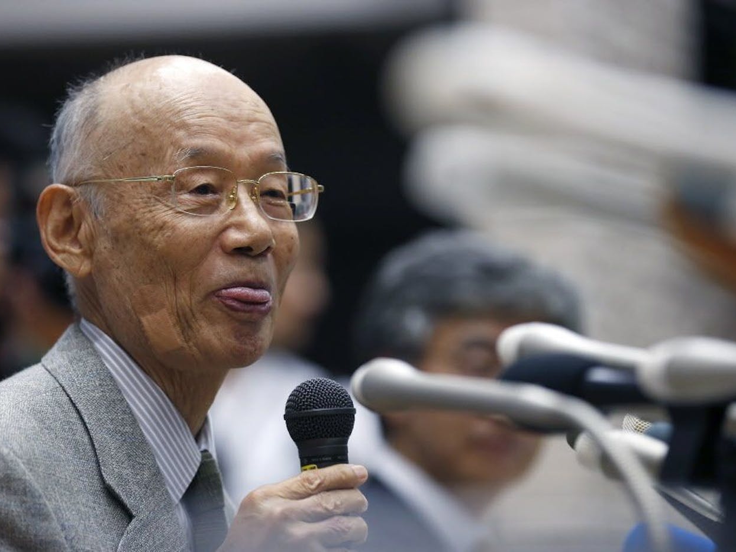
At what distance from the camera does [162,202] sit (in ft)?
19.0

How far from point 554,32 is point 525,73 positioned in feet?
8.33

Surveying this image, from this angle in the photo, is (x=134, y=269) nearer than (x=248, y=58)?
Yes

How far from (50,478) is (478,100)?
8408mm

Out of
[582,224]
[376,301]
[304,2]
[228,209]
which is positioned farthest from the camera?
[304,2]

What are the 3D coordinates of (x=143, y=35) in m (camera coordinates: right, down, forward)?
(-1.54, -1.65, 19.24)

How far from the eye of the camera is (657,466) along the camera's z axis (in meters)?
4.62

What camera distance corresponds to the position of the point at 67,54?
789 inches

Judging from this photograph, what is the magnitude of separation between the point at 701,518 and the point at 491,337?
476cm

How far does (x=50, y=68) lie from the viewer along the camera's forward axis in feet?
67.4

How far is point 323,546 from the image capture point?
4832 mm

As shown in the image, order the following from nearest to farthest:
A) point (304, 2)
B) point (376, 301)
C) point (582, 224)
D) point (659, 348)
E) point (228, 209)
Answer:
point (659, 348) < point (228, 209) < point (376, 301) < point (582, 224) < point (304, 2)

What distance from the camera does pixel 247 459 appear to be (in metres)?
11.1

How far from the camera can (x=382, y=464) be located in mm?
9376

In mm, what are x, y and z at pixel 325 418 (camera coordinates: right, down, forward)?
(-77, 255, 5027)

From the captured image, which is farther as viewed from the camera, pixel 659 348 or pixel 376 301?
pixel 376 301

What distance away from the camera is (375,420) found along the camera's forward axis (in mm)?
11141

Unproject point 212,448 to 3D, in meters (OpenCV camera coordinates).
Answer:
(-0.35, 0.39, 6.28)

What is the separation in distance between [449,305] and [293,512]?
4729mm

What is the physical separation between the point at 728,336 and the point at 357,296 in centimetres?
473

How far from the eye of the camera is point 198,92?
5.95 meters

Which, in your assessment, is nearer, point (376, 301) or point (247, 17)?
point (376, 301)

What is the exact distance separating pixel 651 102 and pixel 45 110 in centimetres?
766
